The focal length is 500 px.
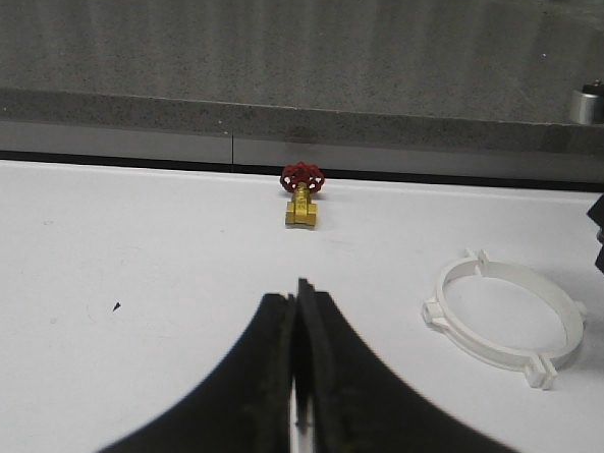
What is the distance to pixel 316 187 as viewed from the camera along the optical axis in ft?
1.937

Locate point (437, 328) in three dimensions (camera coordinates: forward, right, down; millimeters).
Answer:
(458, 122, 92)

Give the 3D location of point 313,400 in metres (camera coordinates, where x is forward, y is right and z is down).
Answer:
(0.089, 0.002, 0.030)

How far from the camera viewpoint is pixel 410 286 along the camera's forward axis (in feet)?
1.643

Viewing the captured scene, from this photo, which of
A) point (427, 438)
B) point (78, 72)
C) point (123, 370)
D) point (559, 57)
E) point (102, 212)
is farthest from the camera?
point (559, 57)

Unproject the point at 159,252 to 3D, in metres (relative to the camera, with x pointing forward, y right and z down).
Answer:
(0.508, -0.145, 0.027)

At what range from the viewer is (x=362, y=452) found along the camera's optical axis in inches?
2.43

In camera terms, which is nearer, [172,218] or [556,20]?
[172,218]

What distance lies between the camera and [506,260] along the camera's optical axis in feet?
1.784

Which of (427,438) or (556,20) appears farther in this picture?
(556,20)

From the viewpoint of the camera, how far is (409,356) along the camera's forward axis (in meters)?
0.433

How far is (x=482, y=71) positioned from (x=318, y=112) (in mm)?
278

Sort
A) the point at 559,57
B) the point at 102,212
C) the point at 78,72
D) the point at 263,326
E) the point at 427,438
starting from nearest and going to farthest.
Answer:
the point at 427,438 → the point at 263,326 → the point at 102,212 → the point at 78,72 → the point at 559,57

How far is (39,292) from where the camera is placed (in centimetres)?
45.4

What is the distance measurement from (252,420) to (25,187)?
0.599 metres

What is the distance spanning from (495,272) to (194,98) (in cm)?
38.2

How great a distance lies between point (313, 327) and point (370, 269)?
41.7cm

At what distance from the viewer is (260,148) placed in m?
0.615

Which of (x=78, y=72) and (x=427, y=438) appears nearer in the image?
(x=427, y=438)

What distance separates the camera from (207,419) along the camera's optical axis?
2.68 inches

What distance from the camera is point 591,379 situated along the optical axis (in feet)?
1.413

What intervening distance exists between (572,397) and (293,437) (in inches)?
12.33

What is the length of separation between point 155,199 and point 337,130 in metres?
0.228
